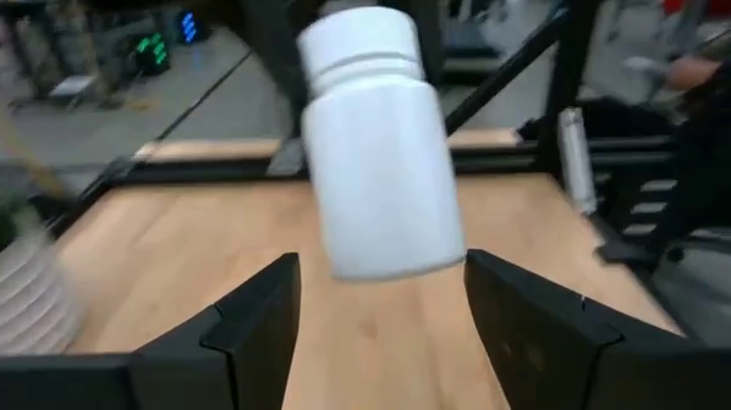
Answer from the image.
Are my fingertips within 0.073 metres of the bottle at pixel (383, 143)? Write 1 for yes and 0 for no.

1

